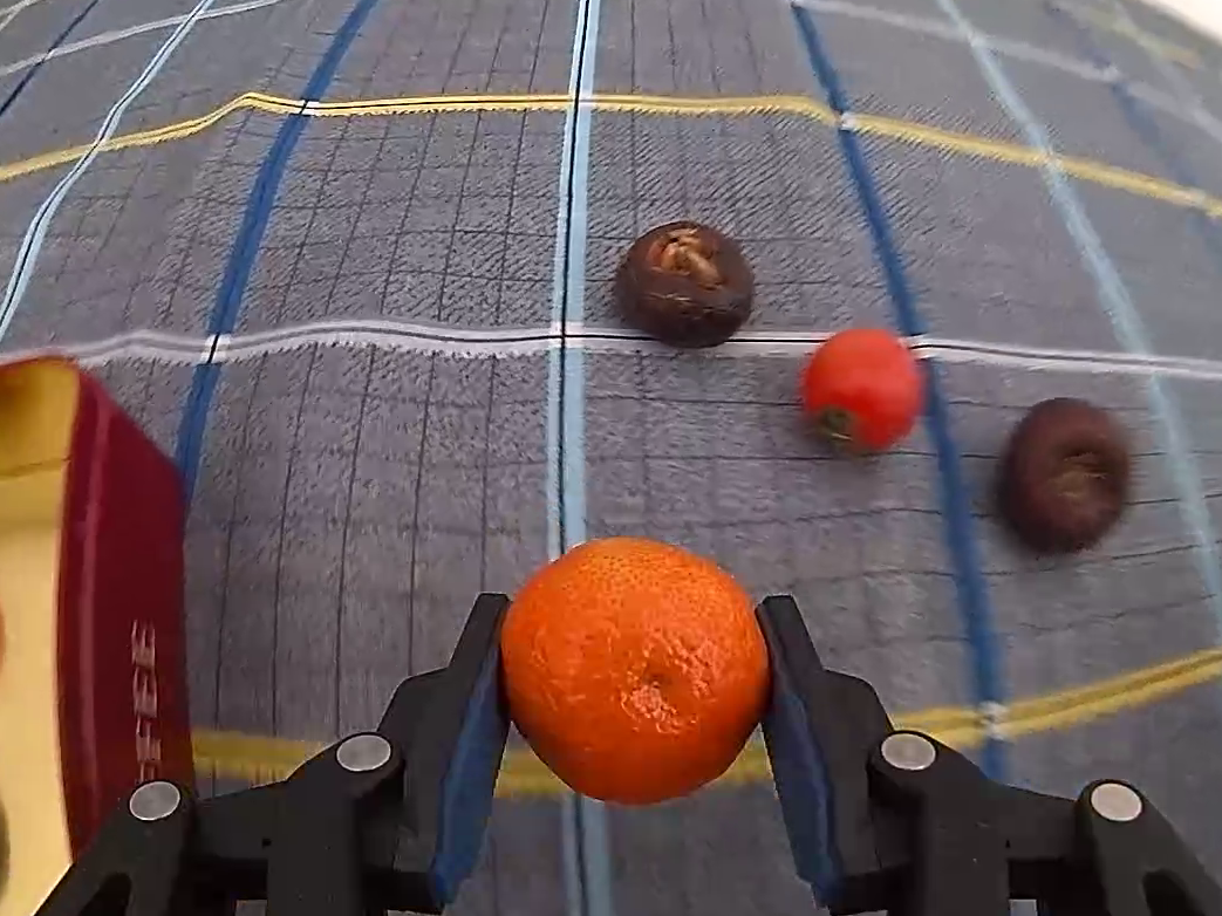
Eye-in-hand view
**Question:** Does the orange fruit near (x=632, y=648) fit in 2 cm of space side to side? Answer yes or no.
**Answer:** No.

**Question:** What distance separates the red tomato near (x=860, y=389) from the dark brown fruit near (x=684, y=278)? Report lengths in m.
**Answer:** The red tomato near (x=860, y=389) and the dark brown fruit near (x=684, y=278) are 0.052 m apart.

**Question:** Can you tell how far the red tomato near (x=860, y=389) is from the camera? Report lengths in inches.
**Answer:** The z-distance from the camera to the red tomato near (x=860, y=389) is 6.6 in.

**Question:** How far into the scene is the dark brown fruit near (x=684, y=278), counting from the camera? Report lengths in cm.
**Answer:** The dark brown fruit near (x=684, y=278) has a depth from the camera of 18.1 cm.

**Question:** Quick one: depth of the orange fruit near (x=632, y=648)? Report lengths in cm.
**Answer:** From the lens, the orange fruit near (x=632, y=648) is about 9.6 cm away.

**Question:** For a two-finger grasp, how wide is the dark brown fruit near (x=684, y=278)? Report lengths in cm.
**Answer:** The estimated width of the dark brown fruit near (x=684, y=278) is 3.6 cm.

